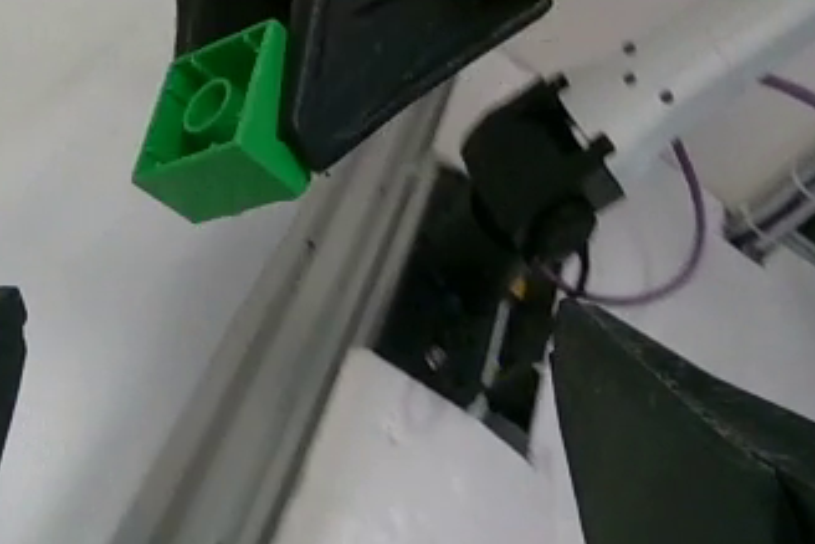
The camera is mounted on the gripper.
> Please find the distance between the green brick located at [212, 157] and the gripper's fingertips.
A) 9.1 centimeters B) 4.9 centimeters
B)
